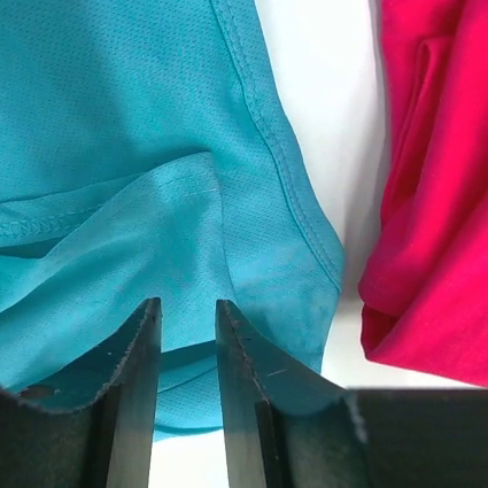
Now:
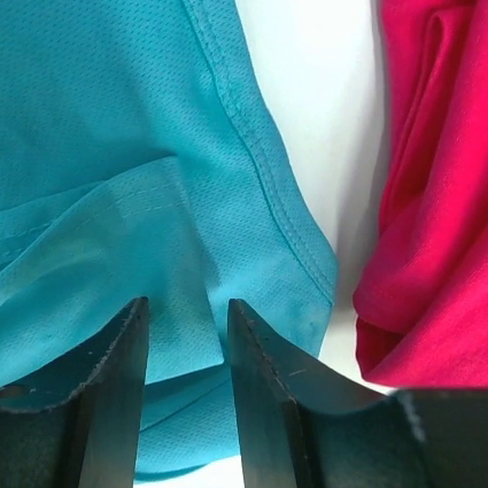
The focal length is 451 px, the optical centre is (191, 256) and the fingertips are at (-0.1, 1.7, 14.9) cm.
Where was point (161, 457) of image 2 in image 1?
[186, 412]
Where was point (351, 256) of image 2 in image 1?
[357, 247]
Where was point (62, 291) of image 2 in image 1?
[110, 263]
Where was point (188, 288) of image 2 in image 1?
[215, 266]
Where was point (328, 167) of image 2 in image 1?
[338, 167]
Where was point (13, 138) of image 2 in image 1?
[81, 132]
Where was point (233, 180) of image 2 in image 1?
[256, 175]
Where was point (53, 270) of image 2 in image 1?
[104, 243]
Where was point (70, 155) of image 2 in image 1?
[124, 147]
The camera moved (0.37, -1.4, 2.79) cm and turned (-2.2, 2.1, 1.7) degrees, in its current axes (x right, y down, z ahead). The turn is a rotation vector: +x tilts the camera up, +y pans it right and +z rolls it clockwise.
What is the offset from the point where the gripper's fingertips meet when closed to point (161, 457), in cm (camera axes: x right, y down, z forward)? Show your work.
Match in image 1: (186, 412)
Lens distortion: small
Corrected for the turn = (186, 412) rotated by (2.2, -2.1, -1.7) degrees = (174, 393)
Disparity in y = 393 − 457 = -64 px
Pixels from centre = 393 − 256 = 137 px
Depth = (focal length × move down − pixels from centre × move ahead) / disparity = (451 × (-1.4) − 137 × 2.79) / (-64) = (-631.4 − 382.23) / (-64) = -1013.63 / (-64) = 15.8 cm
Right of the camera = (x − centre x) × depth / focal length = (161 − 191) × 15.8 / 451 = -1.1 cm
Down from the camera = (y − centre y) × depth / focal length = (457 − 256) × 15.8 / 451 = 7.0 cm
Offset = (right, down, depth) − fingertips = (-1.1, 7.0, 15.8) − (-0.1, 1.7, 14.9) = (-1.0, 5.3, 0.9) cm
Between the fingers? no
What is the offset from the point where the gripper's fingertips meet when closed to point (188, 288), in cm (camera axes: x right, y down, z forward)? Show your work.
Match in image 1: (215, 266)
Lens distortion: small
Corrected for the turn = (215, 266) rotated by (2.2, -2.1, -1.7) degrees = (198, 248)
Disparity in y = 248 − 288 = -40 px
Pixels from centre = 248 − 256 = -8 px
Depth = (focal length × move down − pixels from centre × move ahead) / disparity = (451 × (-1.4) − (-8) × 2.79) / (-40) = (-631.4 − (-22.32)) / (-40) = -609.08 / (-40) = 15.2 cm
Right of the camera = (x − centre x) × depth / focal length = (188 − 191) × 15.2 / 451 = -0.1 cm
Down from the camera = (y − centre y) × depth / focal length = (288 − 256) × 15.2 / 451 = 1.1 cm
Offset = (right, down, depth) − fingertips = (-0.1, 1.1, 15.2) − (-0.1, 1.7, 14.9) = (0.0, -0.6, 0.3) cm
Between the fingers? maybe
